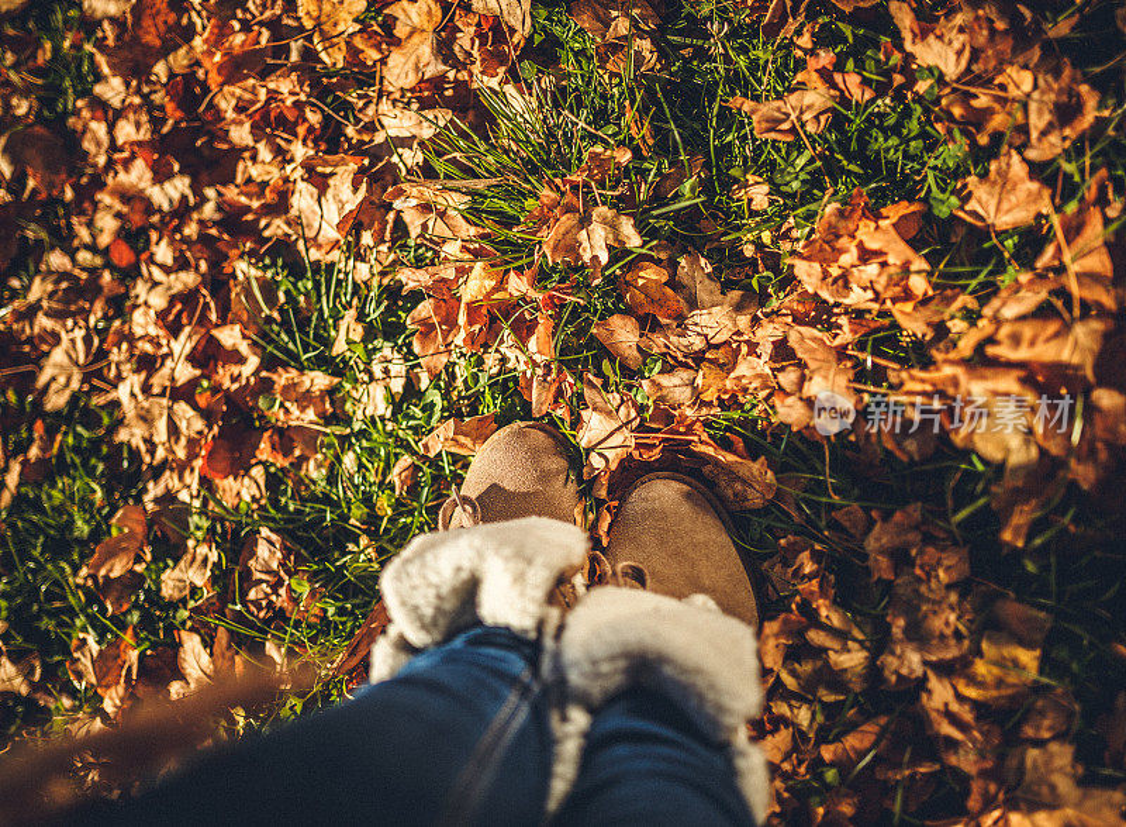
<question>Who's closer to the camera, the maple leaf at pixel (790, 113) or the person's left boot at pixel (489, 550)?</question>
<answer>the person's left boot</answer>
<question>If I drew a straight line from the maple leaf at pixel (790, 113) to the brown suede boot at pixel (679, 545), how long would it be (inches)?</question>
<answer>13.3 in</answer>
<question>Estimate the person's left boot at pixel (489, 550)'s real width, not how big it looks in the image. I need it in inches.</question>
<answer>3.6 in</answer>
<question>narrower than 1.8 in, the brown suede boot at pixel (679, 545)?</question>
<answer>no</answer>
